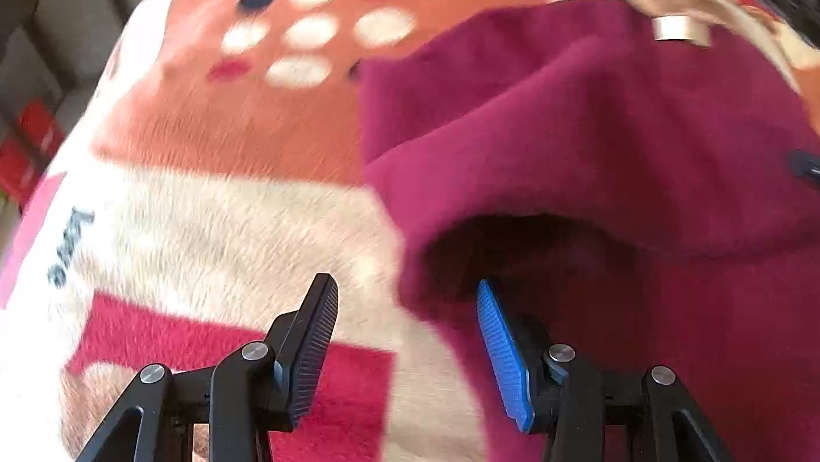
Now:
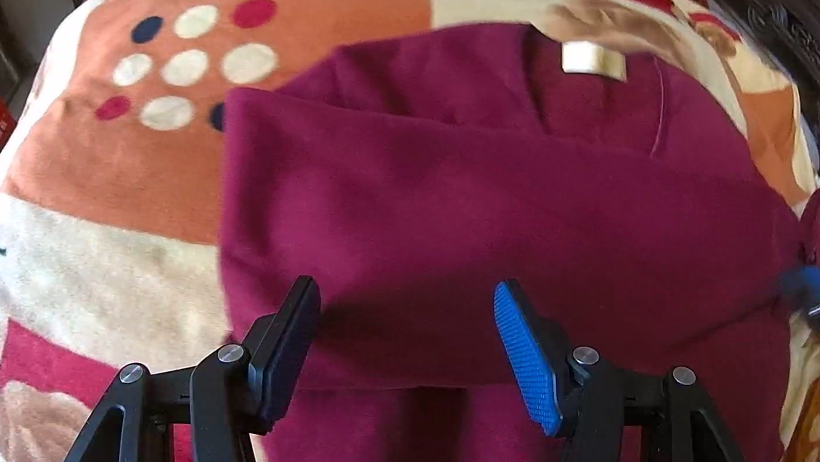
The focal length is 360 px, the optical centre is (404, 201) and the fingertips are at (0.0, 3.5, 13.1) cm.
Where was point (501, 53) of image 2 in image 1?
[613, 22]
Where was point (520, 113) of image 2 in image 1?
[636, 71]
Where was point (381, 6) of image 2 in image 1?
out of view
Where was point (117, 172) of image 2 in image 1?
[246, 126]
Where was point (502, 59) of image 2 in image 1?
[615, 26]
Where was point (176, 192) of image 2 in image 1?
[324, 141]
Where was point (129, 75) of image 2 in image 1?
[243, 40]
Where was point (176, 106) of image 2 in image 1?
[307, 66]
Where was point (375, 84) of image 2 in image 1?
[518, 43]
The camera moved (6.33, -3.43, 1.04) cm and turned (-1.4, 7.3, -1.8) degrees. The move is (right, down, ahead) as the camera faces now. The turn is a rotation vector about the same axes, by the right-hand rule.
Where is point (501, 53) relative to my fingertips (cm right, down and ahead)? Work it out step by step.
Match in image 1: (613, 22)
Lens distortion: too large to triangulate
Estimated depth: about 19.6 cm
Right of the camera: about 5.7 cm
Down from the camera: about -8.8 cm
From the fingertips = (right, down, depth) - fingertips = (5.7, -8.8, 19.6) - (0.0, 3.5, 13.1) = (5.7, -12.3, 6.5) cm
Between the fingers? no
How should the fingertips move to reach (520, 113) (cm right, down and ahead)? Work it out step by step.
Match in image 1: (636, 71)
Lens distortion: too large to triangulate
Estimated depth: about 19.3 cm
Right of the camera: about 6.6 cm
Down from the camera: about -5.0 cm
From the fingertips = (right, down, depth) - fingertips = (6.6, -5.0, 19.3) - (0.0, 3.5, 13.1) = (6.6, -8.5, 6.2) cm
Between the fingers? no
